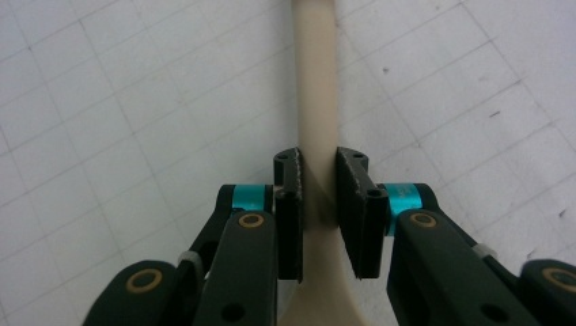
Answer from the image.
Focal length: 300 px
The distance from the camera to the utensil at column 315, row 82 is 10.0 cm.
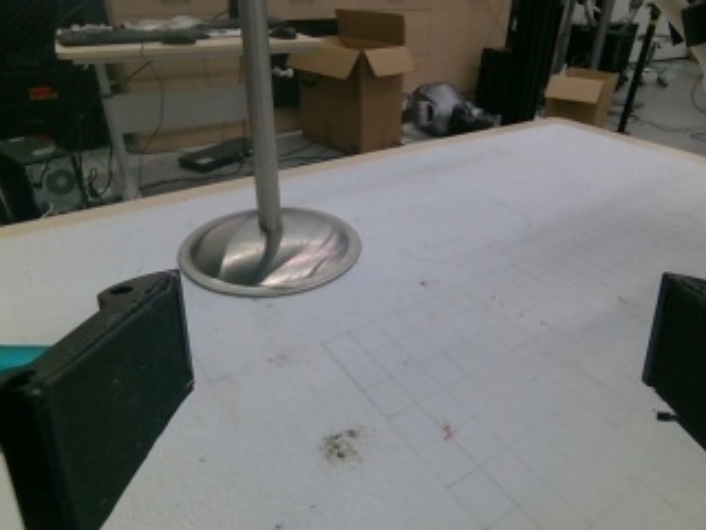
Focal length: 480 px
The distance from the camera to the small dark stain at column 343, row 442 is 24.3 cm.
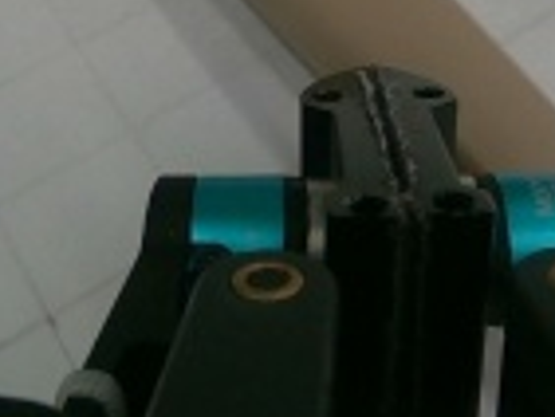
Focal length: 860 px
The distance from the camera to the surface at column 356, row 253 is 7.5 cm.
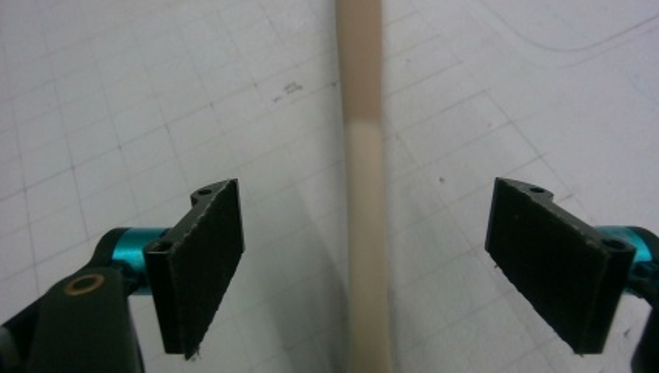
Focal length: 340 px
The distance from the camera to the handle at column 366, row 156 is 14.9 cm.
